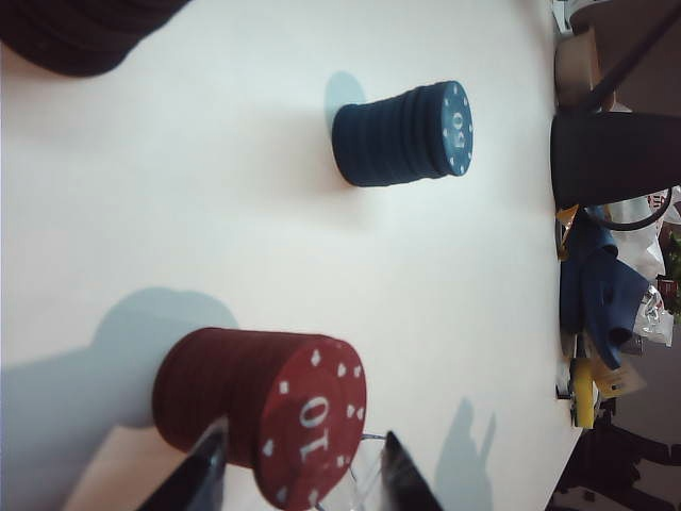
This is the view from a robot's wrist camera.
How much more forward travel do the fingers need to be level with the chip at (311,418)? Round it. around 2 centimeters
